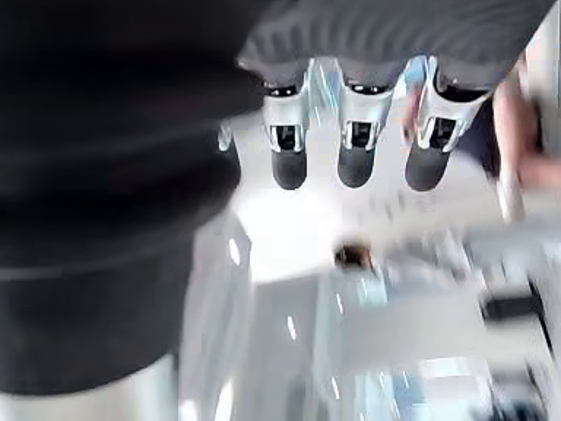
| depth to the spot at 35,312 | 0.06 m |
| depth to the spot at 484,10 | 0.08 m |
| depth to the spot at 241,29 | 0.06 m |
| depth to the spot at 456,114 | 0.14 m |
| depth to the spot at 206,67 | 0.06 m |
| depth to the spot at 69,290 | 0.06 m |
